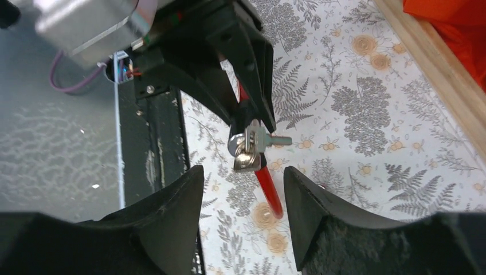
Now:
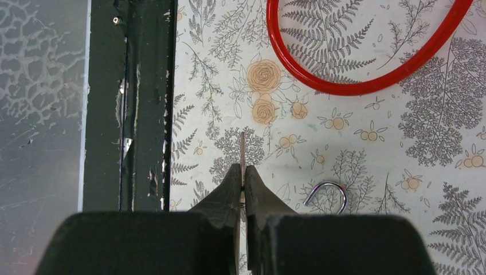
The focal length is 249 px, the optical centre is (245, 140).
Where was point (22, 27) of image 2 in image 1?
[65, 132]
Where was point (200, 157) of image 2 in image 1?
[218, 192]
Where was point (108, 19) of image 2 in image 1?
[133, 113]
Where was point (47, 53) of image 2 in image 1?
[86, 146]
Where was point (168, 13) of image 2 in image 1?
[175, 100]
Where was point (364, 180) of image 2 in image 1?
[335, 176]
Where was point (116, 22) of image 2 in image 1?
[138, 114]
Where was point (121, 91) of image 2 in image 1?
[149, 159]
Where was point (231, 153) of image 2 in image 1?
[239, 183]
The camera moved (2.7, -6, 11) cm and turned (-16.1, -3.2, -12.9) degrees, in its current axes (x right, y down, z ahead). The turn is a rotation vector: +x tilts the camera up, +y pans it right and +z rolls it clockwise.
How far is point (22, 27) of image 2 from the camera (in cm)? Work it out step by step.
Match in image 1: (65, 132)
Lens distortion: small
With the camera's turn undone = (65, 132) rotated by (16.1, 3.2, 12.9) degrees = (88, 21)
Disparity in x = 88 - 22 = 66 px
Pixels from centre = 88 - 245 = -157 px
Depth = (focal length * move right - pixels from centre * move ahead) / disparity = (249 * 2.7 - (-157) * 11) / 66 = (672.3 - (-1727)) / 66 = 2399.3 / 66 = 36.4 cm
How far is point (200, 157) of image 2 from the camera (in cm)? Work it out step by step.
Match in image 1: (218, 192)
Lens distortion: small
With the camera's turn undone = (218, 192) rotated by (16.1, 3.2, 12.9) degrees = (229, 116)
Disparity in y = 116 - 157 = -41 px
Pixels from centre = 116 - 140 = -24 px
Depth = (focal length * move down - pixels from centre * move ahead) / disparity = (249 * (-6) - (-24) * 11) / (-41) = (-1494 - (-264)) / (-41) = -1230 / (-41) = 30.0 cm
